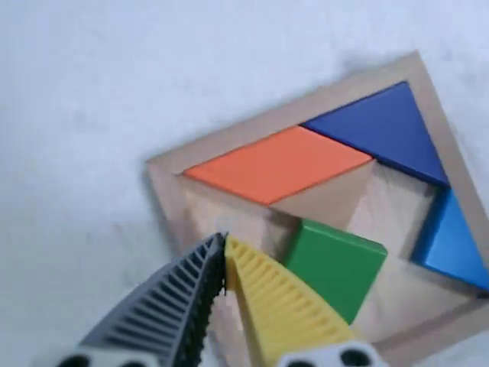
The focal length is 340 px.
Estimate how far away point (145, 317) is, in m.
0.087
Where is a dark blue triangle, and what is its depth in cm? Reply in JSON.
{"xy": [382, 126], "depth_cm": 13.9}
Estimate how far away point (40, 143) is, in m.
0.148
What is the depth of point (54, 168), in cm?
14.7
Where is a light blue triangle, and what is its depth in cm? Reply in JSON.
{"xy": [451, 241], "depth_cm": 14.0}
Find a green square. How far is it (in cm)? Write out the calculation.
Location: (336, 261)
Edges: (288, 244), (370, 286)
Size in pixels = sqrt((370 - 288)**2 + (286 - 244)**2) = 92 px
Physical size ~ 3.6 cm
Distance from the camera = focal length * physical size / size in pixels = 340 * 3.6 / 92 = 13.3 cm
